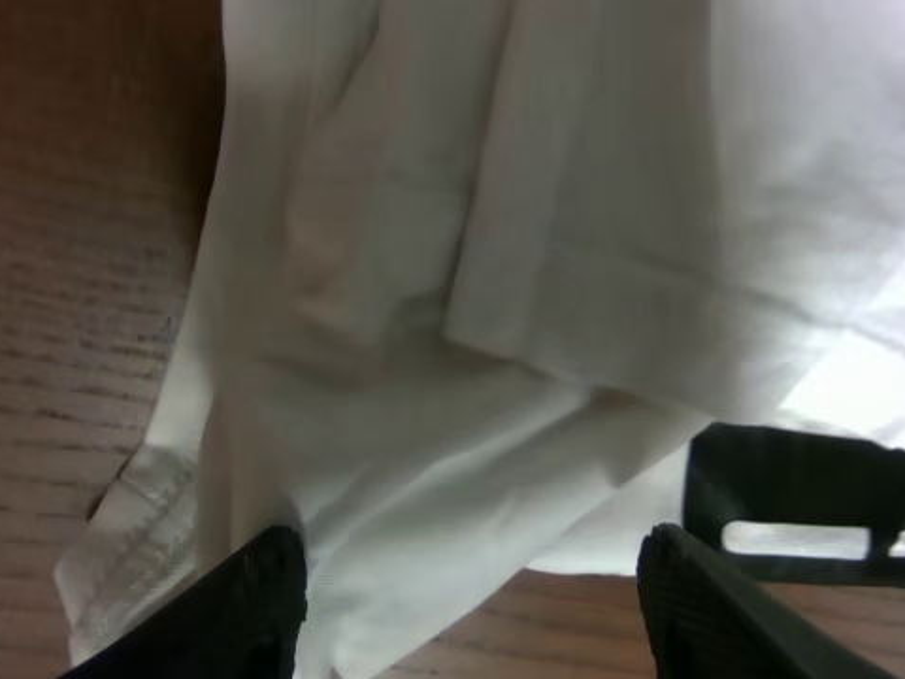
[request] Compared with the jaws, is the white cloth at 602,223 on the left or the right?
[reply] Right
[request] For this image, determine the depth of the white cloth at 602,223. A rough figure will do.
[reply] 4 inches
